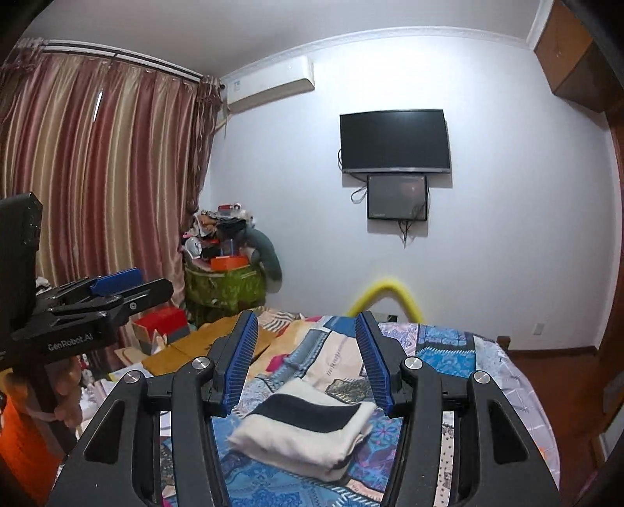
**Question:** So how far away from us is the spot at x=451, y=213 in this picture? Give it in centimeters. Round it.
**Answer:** 133 cm

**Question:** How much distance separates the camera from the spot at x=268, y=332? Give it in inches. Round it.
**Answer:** 40 in

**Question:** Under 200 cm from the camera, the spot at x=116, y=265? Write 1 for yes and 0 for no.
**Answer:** 1

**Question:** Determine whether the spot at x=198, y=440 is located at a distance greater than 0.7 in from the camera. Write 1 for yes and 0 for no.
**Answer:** 1

